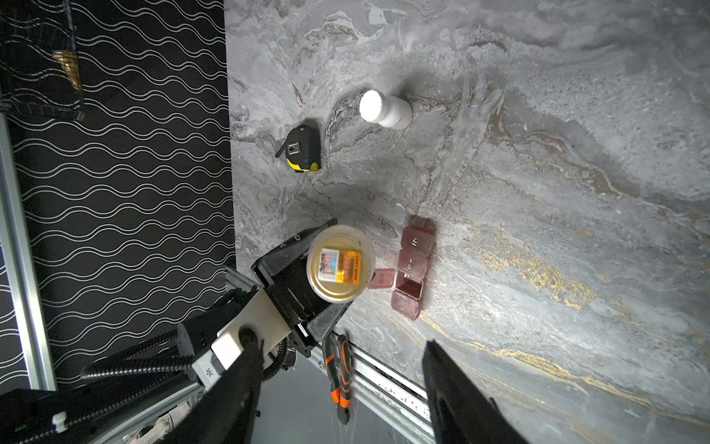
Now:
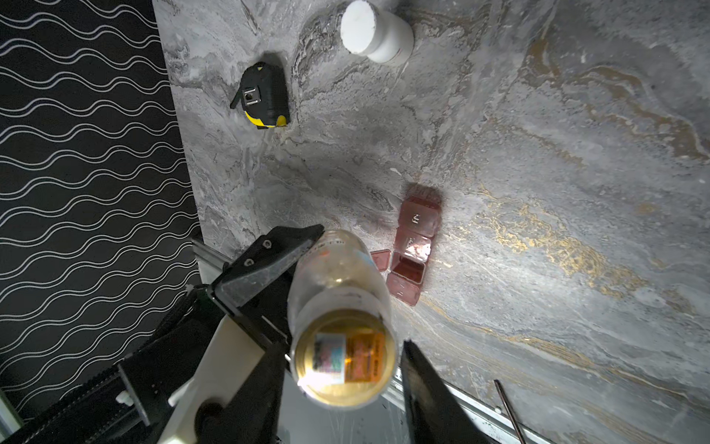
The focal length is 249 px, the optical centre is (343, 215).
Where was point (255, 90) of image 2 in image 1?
[297, 144]
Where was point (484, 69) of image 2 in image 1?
[461, 133]
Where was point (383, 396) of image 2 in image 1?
[389, 422]
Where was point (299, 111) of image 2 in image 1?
[328, 160]
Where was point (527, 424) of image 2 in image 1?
out of view
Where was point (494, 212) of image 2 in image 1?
[476, 237]
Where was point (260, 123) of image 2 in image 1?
[298, 168]
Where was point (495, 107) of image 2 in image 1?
[470, 158]
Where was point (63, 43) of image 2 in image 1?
[163, 109]
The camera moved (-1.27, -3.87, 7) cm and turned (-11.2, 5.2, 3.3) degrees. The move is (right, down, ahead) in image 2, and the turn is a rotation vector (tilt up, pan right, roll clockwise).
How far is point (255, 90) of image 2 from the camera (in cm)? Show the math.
In image 1: (297, 144)
Lens distortion: small, but non-square pixels can throw off triangulation
Estimated depth ≈ 32.5 cm
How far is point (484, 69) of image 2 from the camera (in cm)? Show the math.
In image 1: (461, 133)
Lens distortion: small, but non-square pixels can throw off triangulation
Estimated depth ≈ 20.5 cm
